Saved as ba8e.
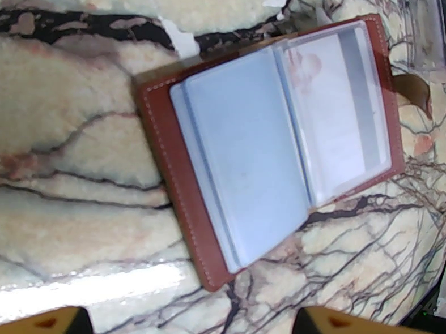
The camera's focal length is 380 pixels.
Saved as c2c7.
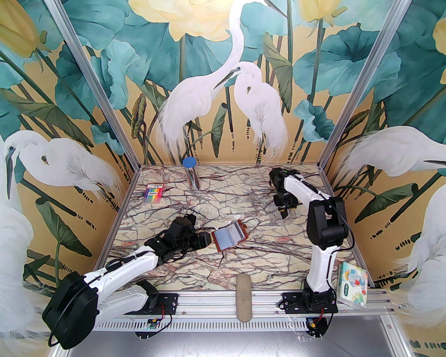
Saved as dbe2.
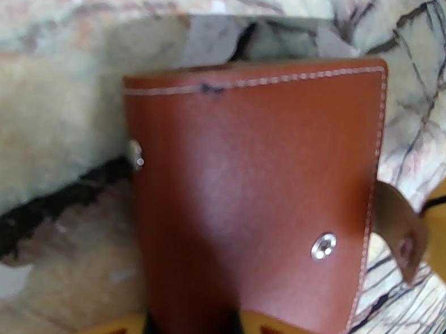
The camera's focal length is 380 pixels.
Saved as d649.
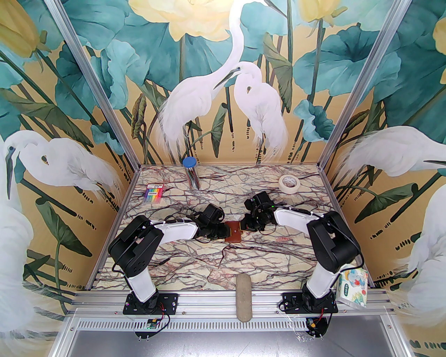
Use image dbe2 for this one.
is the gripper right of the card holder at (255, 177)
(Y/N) N.
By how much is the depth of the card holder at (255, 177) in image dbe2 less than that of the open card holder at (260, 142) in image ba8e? 100 mm.
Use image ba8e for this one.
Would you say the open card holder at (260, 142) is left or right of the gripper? Right.
